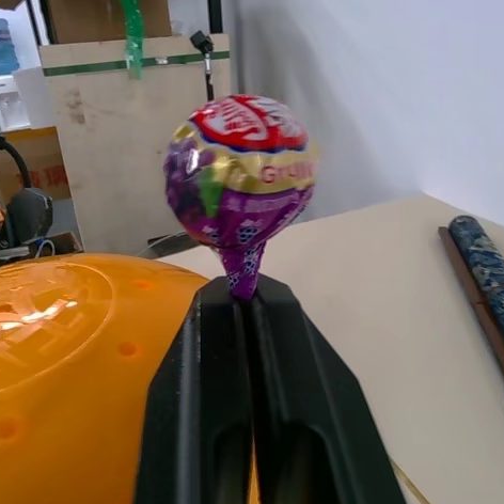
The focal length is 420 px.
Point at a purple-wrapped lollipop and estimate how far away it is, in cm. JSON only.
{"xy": [238, 175], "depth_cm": 7.4}
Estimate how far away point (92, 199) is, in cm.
97.0
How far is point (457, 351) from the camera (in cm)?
39.3
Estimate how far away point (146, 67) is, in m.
0.907
